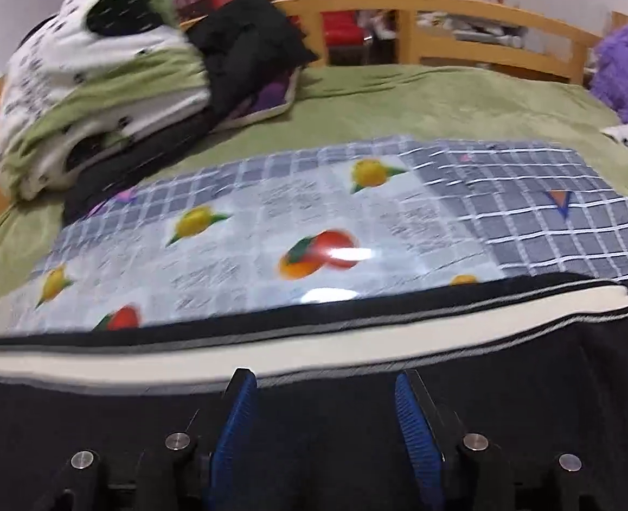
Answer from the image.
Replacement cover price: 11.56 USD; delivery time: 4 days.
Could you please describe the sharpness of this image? Somewhat soft and blurry.
Say how far the fruit-print mat seen at (x=265, y=248) is from the bed seen at (x=428, y=102). ~53.7 centimeters
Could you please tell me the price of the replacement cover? The replacement cover costs 11.56 USD.
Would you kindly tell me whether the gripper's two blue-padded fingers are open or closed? The two fingers are open, with a gap between them.
the bed seen at (x=428, y=102) further from lens than the fruit-print mat seen at (x=265, y=248)
Answer yes or no. Yes
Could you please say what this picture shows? A gripper with blue-padded fingers faces a dark fabric with a pale stripe, beyond which a fruit-print sheet lies on a green-covered bed with a pile of bedding and a wooden frame.
